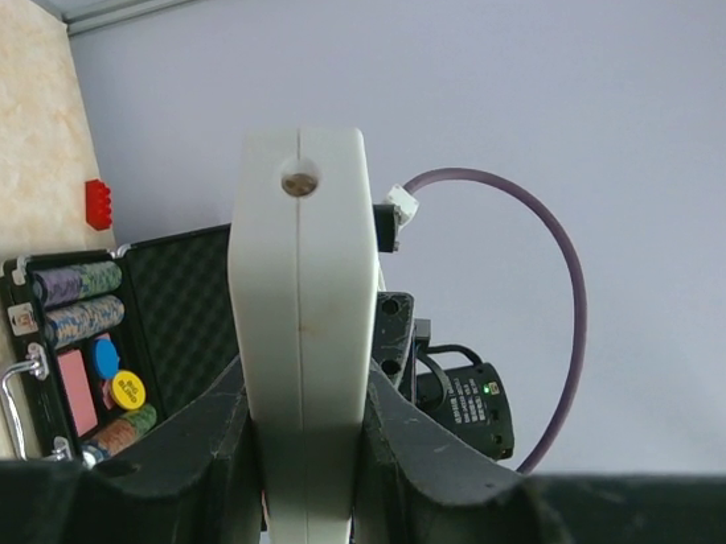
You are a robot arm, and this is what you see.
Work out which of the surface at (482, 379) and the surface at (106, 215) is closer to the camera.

The surface at (482, 379), I think.

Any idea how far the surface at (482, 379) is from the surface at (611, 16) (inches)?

Close to 29.0 inches.

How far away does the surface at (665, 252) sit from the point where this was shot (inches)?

The camera is 34.7 inches from the surface at (665, 252).

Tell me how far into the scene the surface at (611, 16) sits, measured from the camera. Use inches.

Somewhere near 34.0 inches.

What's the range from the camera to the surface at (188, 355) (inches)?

Around 30.5 inches.

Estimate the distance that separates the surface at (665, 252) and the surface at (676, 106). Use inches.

Roughly 8.3 inches.

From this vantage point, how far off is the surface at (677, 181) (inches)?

About 34.4 inches.

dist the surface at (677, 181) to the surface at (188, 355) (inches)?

roughly 29.3 inches

